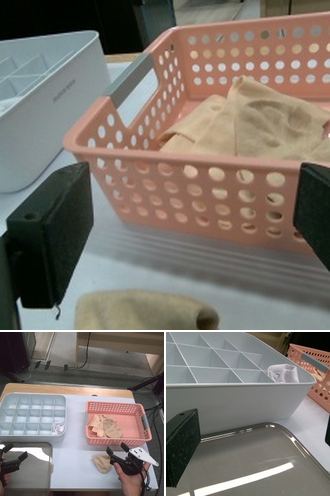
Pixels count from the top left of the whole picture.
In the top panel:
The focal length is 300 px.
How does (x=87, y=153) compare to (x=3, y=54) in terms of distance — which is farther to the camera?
(x=3, y=54)

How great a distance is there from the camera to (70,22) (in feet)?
4.592

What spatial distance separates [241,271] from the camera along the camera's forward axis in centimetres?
18.7

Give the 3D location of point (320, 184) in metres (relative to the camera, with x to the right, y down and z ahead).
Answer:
(0.045, 0.006, 0.085)

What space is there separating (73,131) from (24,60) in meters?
0.340

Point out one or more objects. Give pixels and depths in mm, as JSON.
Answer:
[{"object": "pink basket", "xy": [209, 186], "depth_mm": 166}]

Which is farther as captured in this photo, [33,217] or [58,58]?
[58,58]

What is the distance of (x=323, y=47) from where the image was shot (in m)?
0.276

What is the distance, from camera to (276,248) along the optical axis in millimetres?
187

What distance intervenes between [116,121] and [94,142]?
3.1cm

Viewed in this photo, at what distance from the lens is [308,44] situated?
0.280 metres

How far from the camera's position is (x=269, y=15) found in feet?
4.614

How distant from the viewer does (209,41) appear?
31.3 centimetres

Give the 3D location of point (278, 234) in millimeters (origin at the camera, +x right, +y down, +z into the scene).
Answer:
(68, 42, 179)

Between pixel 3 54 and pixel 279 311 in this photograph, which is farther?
pixel 3 54

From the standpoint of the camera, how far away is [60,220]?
74mm

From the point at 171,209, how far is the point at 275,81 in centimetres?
19.9

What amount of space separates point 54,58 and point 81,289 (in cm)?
36.0
